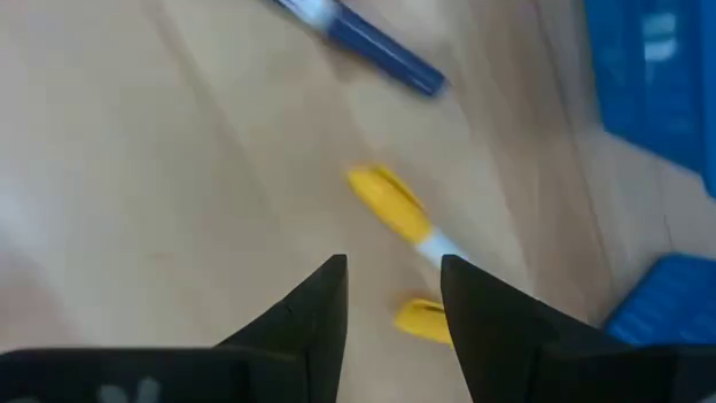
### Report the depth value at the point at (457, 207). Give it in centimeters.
I'd estimate 15.5 cm.

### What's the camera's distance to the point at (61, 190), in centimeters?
13.8 cm, roughly.

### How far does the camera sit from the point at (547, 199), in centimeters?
About 15.8 cm from the camera.

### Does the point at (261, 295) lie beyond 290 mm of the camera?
no

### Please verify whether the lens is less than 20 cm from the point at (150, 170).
yes

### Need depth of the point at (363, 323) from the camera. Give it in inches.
The depth is 6.5 in.

